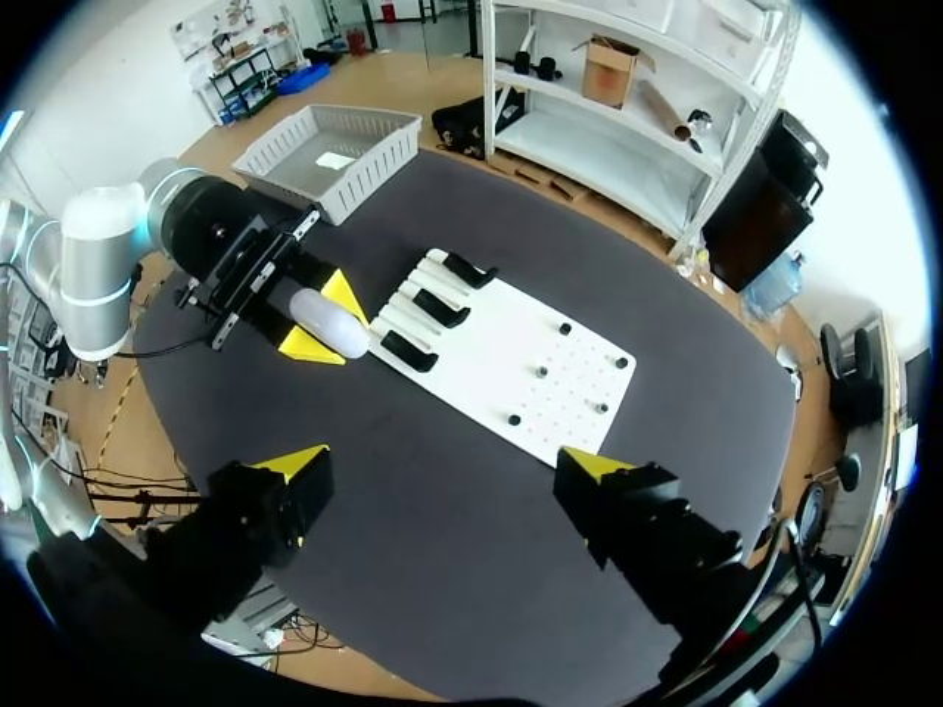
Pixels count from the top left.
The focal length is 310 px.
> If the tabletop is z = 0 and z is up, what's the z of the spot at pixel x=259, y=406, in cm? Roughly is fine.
0 centimetres.
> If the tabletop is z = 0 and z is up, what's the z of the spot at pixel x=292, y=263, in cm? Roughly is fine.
18 centimetres.
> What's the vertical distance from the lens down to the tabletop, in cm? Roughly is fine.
33 centimetres.
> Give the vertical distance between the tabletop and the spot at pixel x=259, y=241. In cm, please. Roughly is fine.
19 centimetres.
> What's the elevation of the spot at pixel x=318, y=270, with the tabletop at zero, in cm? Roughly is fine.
18 centimetres.
